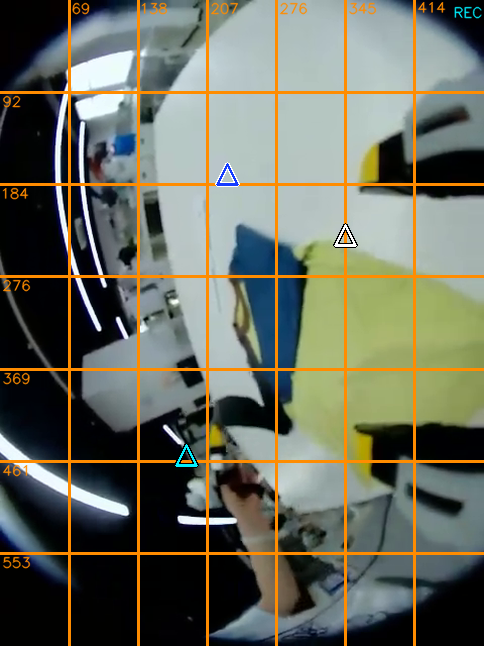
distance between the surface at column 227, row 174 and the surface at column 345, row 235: 24 cm.
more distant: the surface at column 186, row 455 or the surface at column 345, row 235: The surface at column 186, row 455.
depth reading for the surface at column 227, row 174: 30 cm.
